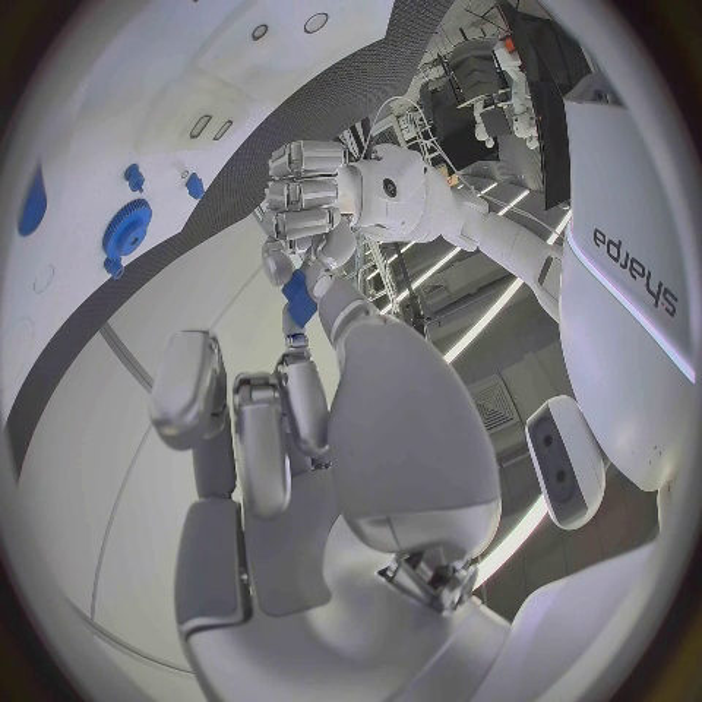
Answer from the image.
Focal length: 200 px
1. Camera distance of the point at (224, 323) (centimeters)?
104.3 cm
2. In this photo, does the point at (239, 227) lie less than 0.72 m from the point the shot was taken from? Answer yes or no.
no
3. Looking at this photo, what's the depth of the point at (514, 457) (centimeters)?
185.0 cm
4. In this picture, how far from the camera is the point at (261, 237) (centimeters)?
115.2 cm
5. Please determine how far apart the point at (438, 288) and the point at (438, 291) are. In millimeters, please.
50 mm
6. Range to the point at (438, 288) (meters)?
3.421 m
